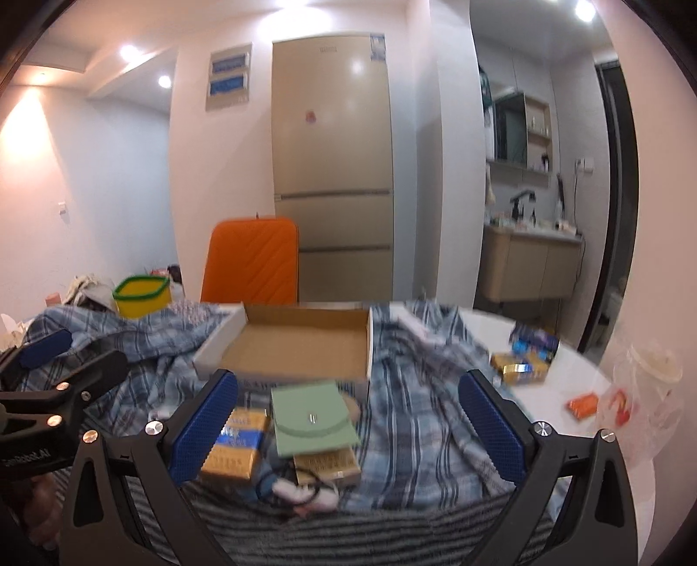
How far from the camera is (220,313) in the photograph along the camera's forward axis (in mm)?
527

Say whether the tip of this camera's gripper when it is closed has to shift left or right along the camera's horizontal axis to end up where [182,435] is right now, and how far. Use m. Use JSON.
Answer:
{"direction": "left", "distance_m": 0.051}

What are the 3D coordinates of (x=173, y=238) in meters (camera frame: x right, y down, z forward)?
(-2.357, -0.742, 3.000)

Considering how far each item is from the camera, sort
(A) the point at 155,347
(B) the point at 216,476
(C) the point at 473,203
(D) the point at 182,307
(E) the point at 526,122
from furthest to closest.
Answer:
(E) the point at 526,122, (C) the point at 473,203, (D) the point at 182,307, (A) the point at 155,347, (B) the point at 216,476

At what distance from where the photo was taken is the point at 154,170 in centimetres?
246.6

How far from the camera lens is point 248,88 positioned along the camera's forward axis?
1258mm

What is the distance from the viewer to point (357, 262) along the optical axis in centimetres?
119.3

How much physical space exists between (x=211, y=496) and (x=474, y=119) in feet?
4.995

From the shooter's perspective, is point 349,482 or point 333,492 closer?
point 333,492

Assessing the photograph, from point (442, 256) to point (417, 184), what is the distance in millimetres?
580

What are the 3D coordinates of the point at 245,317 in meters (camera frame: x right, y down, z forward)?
(-0.193, 0.045, 0.476)

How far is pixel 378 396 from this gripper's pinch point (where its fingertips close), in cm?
20.7

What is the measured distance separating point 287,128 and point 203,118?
92.8 cm

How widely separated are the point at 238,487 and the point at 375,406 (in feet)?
0.595

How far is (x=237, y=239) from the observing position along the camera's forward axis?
0.763m

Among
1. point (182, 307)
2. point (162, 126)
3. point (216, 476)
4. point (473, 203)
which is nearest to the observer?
point (216, 476)

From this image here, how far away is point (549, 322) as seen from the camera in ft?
5.693

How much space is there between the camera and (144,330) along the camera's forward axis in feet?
1.136

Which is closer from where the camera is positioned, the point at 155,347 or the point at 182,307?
the point at 155,347

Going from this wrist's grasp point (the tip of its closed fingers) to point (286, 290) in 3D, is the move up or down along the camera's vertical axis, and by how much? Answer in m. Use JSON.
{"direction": "up", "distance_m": 0.046}

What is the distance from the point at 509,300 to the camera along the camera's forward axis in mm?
1357

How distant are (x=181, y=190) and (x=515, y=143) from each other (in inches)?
91.51

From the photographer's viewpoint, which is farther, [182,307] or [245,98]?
[245,98]

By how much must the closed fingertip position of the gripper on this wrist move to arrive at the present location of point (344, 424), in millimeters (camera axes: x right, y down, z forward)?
(-5, 81, 91)

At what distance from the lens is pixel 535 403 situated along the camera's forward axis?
27.1 cm

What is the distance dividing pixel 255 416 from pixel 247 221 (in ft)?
2.170

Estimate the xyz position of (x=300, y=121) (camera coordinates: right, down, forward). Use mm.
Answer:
(-204, -733, 953)
